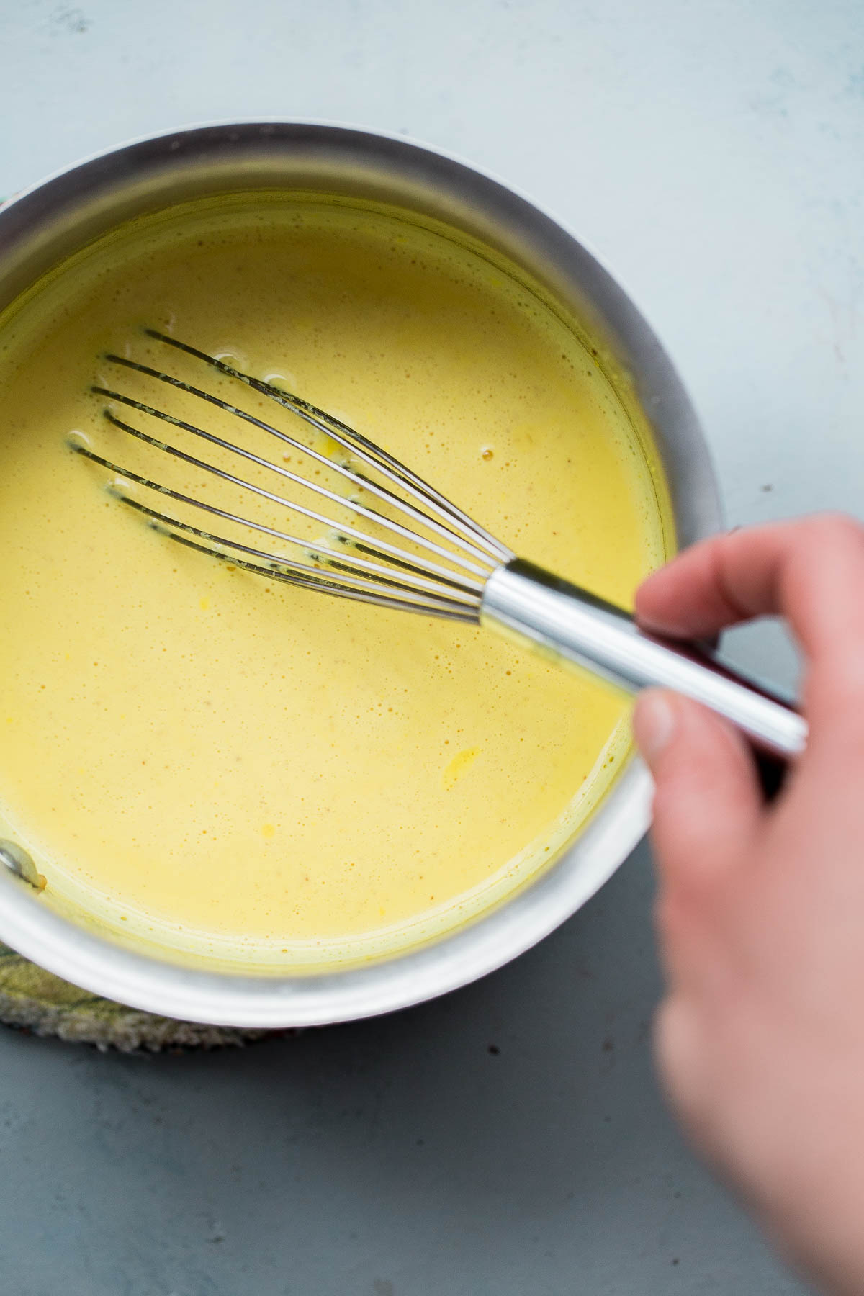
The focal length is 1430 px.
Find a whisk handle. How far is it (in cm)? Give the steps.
Location: (631, 652)
Opposite edges: (486, 582), (805, 735)
Span in pixels = √((805 − 486)² + (735 − 582)²) = 354 px
Physical span ≈ 7.7 cm
Distance = focal length × physical span ÷ span in pixels = 1430 × 7.7 ÷ 354 = 31.1 cm
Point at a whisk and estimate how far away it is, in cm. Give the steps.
Location: (407, 547)
Opposite edges: (96, 392), (806, 739)
Span in pixels = √((806 − 96)² + (739 − 392)²) = 790 px
Physical span ≈ 21.4 cm
Distance = focal length × physical span ÷ span in pixels = 1430 × 21.4 ÷ 790 = 38.7 cm
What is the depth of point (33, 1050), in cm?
42.0
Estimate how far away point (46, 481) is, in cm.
41.4
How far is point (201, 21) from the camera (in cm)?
42.2
